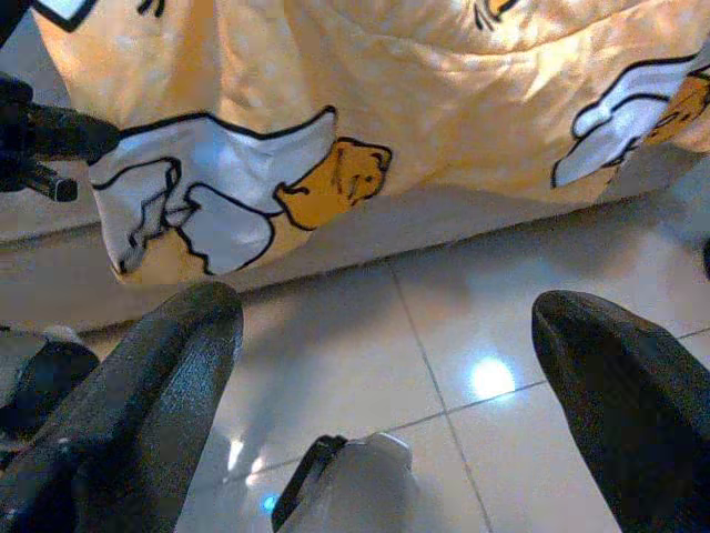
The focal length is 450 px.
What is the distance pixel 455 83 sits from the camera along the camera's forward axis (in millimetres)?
370

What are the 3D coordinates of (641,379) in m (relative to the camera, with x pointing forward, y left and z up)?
(0.067, -0.043, -0.018)

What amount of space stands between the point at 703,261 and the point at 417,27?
81.9cm

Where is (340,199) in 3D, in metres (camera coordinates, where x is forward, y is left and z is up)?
(0.468, 0.017, 0.064)

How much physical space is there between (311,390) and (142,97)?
1.639ft

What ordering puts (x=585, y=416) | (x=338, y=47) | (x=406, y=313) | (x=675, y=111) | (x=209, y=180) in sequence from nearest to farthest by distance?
1. (x=585, y=416)
2. (x=338, y=47)
3. (x=209, y=180)
4. (x=675, y=111)
5. (x=406, y=313)

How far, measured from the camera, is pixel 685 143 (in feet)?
2.002

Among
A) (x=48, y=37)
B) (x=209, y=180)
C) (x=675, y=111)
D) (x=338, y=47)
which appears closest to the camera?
(x=48, y=37)

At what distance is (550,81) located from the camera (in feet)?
1.211

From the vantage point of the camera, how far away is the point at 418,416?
683mm

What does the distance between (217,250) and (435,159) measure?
0.243 m

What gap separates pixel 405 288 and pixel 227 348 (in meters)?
0.698

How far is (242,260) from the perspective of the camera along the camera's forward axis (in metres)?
0.485

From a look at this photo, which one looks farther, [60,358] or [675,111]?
[675,111]

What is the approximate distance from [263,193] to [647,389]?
0.382m

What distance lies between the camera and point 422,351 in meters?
0.732

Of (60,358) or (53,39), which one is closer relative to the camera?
(53,39)

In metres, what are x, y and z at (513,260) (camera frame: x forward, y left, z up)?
(0.825, -0.289, 0.000)

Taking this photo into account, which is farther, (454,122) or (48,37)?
(454,122)

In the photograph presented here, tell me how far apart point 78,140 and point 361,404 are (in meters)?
0.540

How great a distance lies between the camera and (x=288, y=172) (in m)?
0.407

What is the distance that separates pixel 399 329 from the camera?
0.747m

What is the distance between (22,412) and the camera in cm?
34.3
